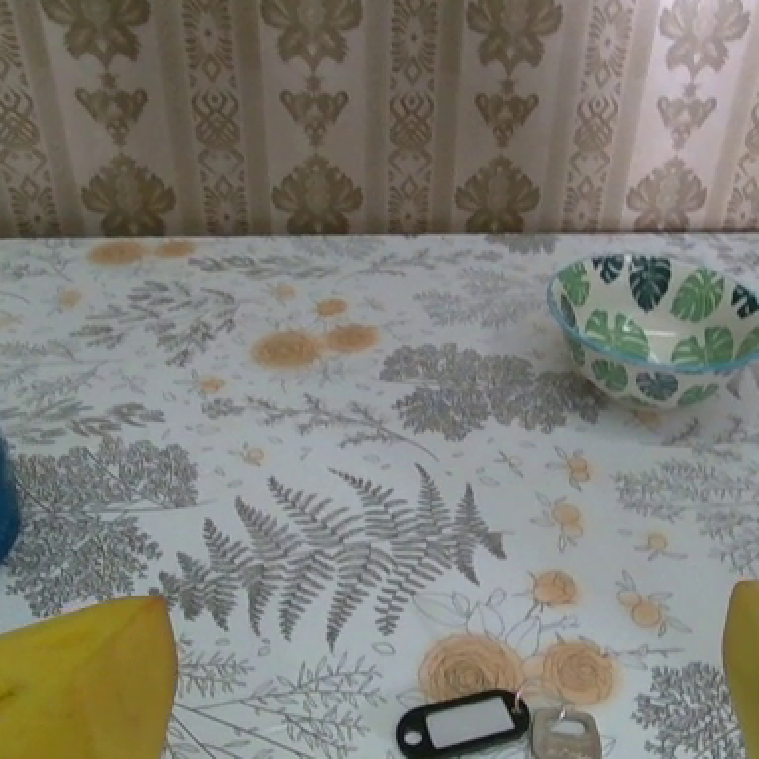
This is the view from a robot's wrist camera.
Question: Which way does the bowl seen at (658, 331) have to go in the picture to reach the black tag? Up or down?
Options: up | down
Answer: down

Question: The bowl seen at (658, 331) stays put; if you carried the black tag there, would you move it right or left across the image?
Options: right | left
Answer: right

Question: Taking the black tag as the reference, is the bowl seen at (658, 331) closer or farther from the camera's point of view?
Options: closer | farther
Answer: farther

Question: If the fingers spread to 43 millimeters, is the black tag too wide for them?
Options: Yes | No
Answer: No

